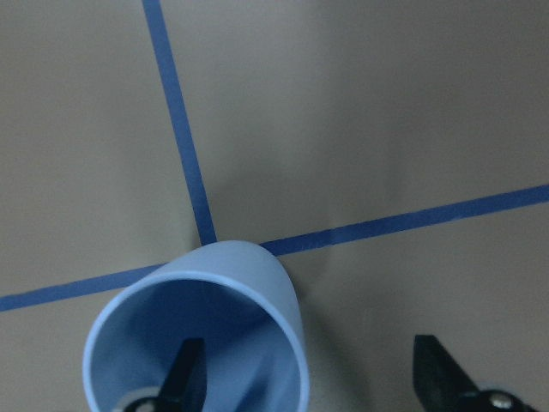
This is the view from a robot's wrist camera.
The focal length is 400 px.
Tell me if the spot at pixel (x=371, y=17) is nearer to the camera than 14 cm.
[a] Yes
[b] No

b

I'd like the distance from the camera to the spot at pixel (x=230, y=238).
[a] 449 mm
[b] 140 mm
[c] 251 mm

c

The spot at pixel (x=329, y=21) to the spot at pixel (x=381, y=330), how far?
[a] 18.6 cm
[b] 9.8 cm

a

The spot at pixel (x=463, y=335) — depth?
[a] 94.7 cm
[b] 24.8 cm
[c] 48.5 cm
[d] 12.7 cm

b

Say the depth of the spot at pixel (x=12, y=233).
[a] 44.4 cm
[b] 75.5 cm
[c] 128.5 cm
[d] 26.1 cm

d

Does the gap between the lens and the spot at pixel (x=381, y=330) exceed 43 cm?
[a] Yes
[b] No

b

